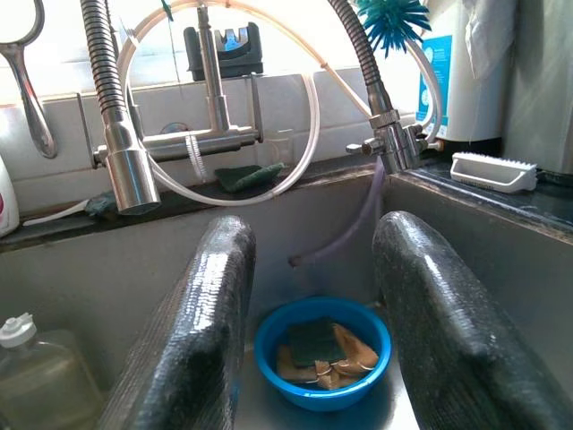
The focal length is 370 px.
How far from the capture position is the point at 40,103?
0.382 m

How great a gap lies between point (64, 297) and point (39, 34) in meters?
0.278

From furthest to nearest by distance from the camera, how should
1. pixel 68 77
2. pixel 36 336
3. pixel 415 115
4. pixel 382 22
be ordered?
pixel 415 115, pixel 68 77, pixel 36 336, pixel 382 22

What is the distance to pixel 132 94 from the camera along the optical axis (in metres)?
0.376

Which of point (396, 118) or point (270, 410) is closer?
point (396, 118)

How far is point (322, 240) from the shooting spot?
47.9 centimetres

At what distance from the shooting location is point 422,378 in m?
0.070

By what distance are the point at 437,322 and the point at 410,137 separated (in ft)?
0.877

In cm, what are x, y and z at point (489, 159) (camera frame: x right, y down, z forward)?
(20.4, -5.5, 36.3)

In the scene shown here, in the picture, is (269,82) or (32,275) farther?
(269,82)

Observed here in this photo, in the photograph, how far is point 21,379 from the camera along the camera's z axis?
1.087ft

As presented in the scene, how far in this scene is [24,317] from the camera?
0.331 metres

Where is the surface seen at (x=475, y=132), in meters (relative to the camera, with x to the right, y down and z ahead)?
(0.214, -0.092, 0.408)

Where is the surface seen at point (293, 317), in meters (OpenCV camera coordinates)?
(0.003, 0.142, 0.477)

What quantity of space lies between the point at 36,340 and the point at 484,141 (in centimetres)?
52.4

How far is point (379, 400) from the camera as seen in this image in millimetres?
394

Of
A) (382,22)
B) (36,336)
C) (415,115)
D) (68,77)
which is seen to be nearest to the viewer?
(382,22)

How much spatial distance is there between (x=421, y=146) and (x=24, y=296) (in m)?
0.422

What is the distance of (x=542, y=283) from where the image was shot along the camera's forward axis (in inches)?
11.23

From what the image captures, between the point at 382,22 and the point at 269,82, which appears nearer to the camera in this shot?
the point at 382,22

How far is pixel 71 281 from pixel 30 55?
244 millimetres

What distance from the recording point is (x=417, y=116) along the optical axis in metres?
0.482

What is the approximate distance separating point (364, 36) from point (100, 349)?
432 mm
